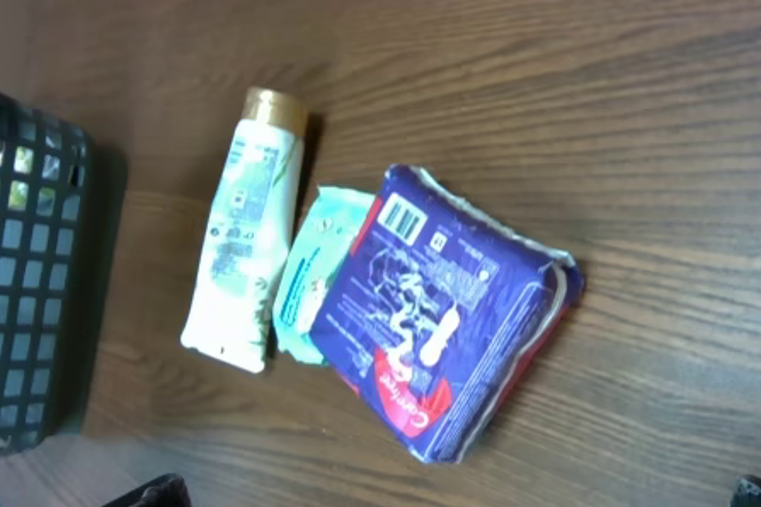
- Am I to the right of the teal packet at pixel [331, 227], meaning I should slide left?
- Yes
- lateral delta fingertips to the purple packet at pixel [452, 295]
- Left: 0.3cm
- How far from the camera would you say the teal packet at pixel [331, 227] is?
- 38.7cm
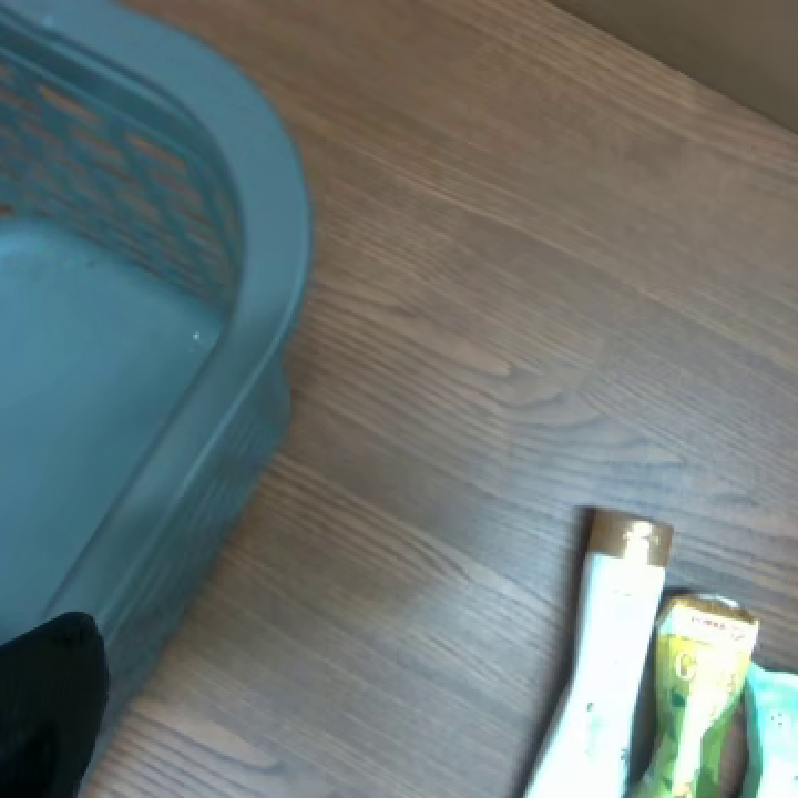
- Am I to the right of the basket at pixel [27, 329], meaning I should slide left?
- Yes
- How far from the camera would you say the basket at pixel [27, 329] is?
- 43.3cm
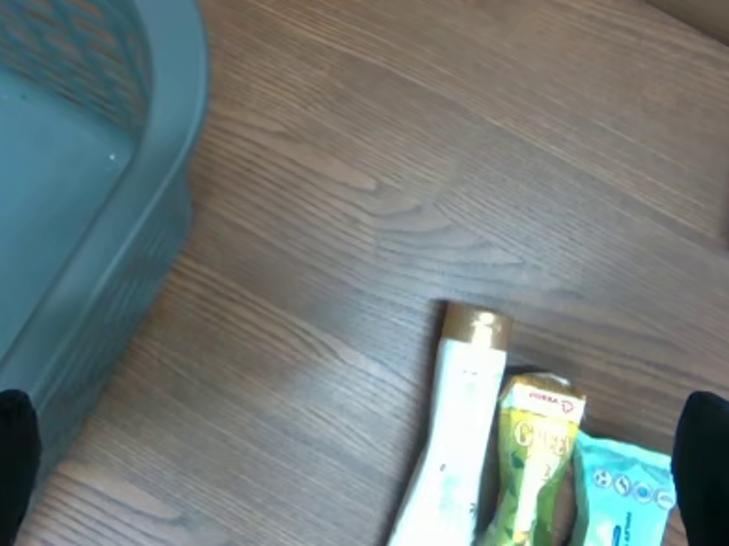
- Am I to the right of the teal packet at pixel [623, 472], meaning I should slide left?
- No
- How far from the camera would you say the teal packet at pixel [623, 472] is?
- 43.9cm
